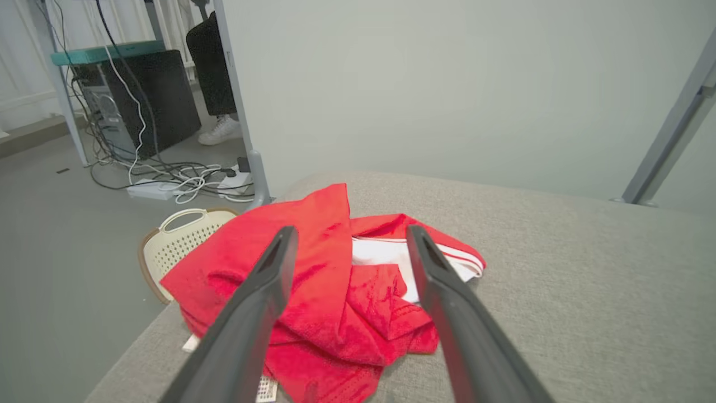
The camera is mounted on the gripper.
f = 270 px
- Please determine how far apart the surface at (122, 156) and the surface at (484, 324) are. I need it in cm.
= 185.5
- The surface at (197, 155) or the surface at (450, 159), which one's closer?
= surface at (450, 159)
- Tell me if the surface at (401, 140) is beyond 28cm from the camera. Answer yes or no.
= yes
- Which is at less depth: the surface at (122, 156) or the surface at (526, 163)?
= surface at (526, 163)
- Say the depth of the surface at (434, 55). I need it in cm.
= 57.1
